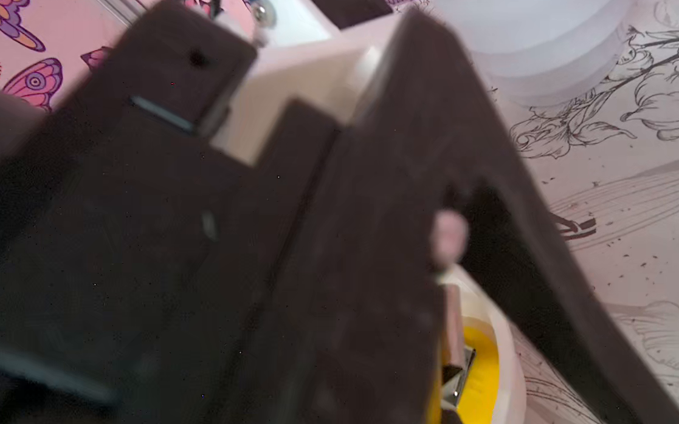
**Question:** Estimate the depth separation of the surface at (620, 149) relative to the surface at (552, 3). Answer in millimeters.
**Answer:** 32 millimeters behind.

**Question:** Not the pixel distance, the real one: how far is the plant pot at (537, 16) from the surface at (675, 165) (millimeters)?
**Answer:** 113 millimeters

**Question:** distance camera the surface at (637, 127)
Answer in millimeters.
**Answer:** I'd estimate 238 millimeters.

